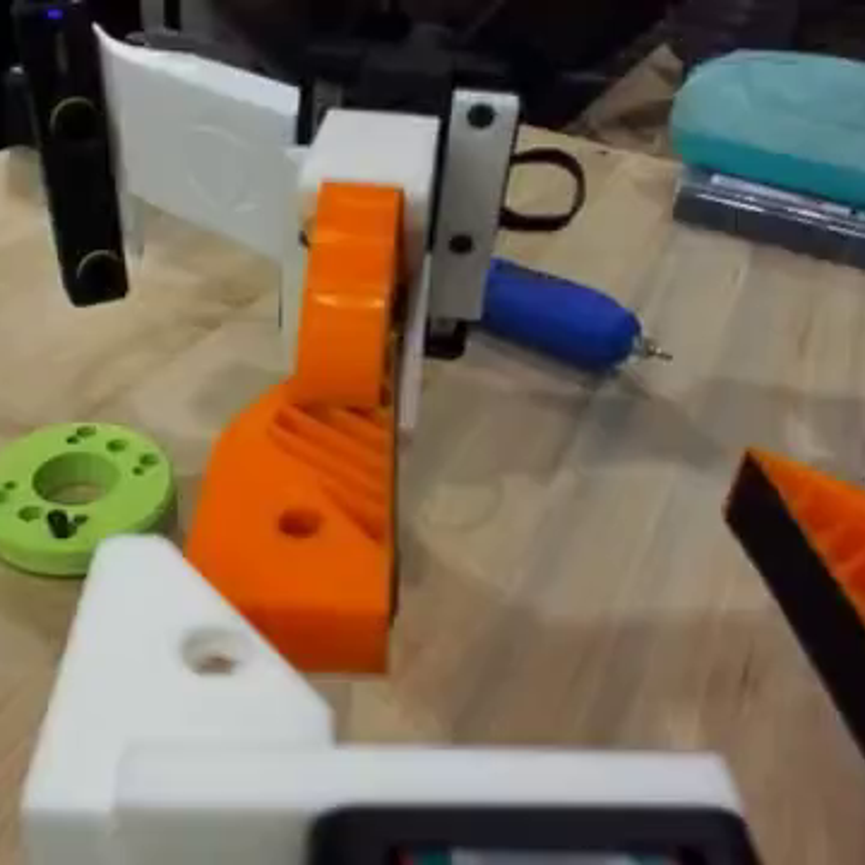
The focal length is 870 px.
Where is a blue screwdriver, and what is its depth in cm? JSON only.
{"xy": [553, 313], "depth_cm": 53.5}
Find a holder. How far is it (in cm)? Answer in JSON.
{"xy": [169, 698], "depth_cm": 10.3}
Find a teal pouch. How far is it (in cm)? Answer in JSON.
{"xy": [830, 133], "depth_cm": 74.0}
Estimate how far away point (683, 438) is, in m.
0.505
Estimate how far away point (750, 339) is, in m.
0.606
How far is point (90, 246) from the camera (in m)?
0.345
